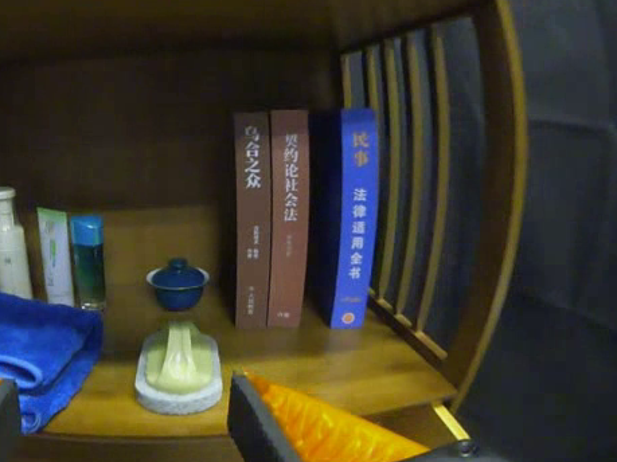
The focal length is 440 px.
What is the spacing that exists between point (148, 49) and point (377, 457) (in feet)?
1.760

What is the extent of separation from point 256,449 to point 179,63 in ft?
1.838

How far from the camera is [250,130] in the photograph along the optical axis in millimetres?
431

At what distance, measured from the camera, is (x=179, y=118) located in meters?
0.557

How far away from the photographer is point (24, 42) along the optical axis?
1.085ft

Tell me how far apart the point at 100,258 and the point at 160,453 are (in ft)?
0.889

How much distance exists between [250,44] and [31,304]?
0.434 m

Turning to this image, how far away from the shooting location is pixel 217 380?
34.5cm

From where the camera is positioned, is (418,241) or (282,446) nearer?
(282,446)

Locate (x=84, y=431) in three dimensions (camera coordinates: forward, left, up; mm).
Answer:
(276, 154, -184)

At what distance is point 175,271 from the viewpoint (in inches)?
19.88

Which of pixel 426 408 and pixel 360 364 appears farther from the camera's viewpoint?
pixel 360 364

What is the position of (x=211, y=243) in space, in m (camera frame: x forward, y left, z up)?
(0.615, 0.137, -0.021)

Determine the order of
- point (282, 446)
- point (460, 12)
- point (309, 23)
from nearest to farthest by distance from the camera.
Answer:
point (282, 446) → point (460, 12) → point (309, 23)

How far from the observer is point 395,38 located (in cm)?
44.9

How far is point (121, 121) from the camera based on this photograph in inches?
21.03

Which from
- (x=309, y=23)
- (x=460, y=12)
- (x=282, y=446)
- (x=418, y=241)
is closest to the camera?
(x=282, y=446)

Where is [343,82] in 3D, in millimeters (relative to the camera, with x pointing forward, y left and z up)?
(594, -63, 232)

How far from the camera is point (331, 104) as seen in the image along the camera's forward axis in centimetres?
61.8

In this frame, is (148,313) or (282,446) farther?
(148,313)

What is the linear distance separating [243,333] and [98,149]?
0.339 metres

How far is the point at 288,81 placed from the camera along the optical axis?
0.590m

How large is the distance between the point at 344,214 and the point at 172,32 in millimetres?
279
